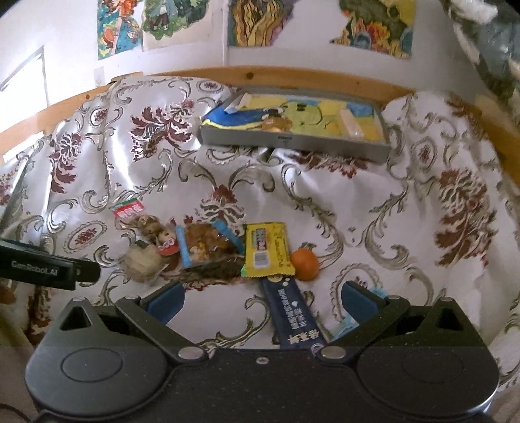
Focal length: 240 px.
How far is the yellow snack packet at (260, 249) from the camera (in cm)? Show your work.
Actual span ≈ 4.9 cm
Edges: (246, 250), (287, 248)
Span in the image = √((287 − 246)² + (250 − 248)²) = 41 px
Distance = focal length × actual span / span in the image = 240 × 4.9 / 41 = 28.7 cm
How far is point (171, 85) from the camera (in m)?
0.479
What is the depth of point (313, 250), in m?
0.313
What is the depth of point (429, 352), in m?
0.045
